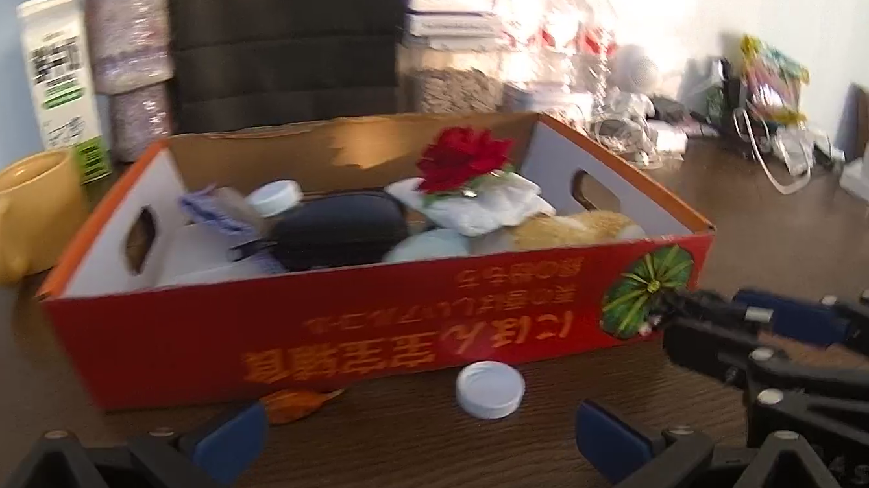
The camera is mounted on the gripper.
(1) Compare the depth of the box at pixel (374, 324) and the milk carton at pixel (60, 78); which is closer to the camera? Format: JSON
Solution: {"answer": "box"}
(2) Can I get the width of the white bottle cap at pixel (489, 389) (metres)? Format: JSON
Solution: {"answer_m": 0.032}
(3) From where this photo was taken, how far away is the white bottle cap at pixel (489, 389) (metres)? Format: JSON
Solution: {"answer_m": 0.216}
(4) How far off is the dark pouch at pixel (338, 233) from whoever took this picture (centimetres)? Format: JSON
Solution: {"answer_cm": 23.1}
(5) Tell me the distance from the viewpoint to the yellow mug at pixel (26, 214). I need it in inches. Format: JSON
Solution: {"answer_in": 10.9}
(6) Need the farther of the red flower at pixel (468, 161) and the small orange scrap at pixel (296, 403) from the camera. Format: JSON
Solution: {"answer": "red flower"}
